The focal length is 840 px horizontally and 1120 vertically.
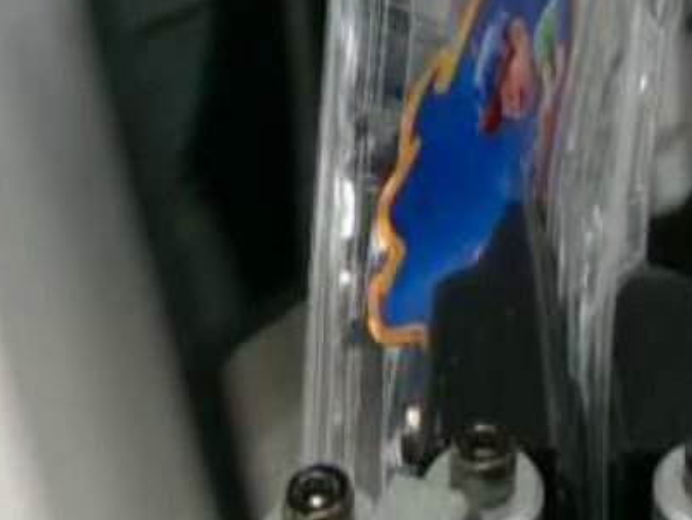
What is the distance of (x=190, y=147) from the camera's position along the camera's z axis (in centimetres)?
75.3

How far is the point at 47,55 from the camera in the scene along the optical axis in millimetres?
868

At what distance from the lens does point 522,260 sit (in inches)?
4.51

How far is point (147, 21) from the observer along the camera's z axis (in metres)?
0.727

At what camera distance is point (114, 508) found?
852mm

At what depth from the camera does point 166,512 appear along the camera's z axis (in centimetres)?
91.8

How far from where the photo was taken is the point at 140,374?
0.914m

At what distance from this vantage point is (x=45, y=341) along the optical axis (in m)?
0.811

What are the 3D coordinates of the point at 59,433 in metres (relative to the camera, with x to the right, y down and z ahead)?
(-0.253, 0.117, 0.809)

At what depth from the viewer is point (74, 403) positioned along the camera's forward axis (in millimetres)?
829
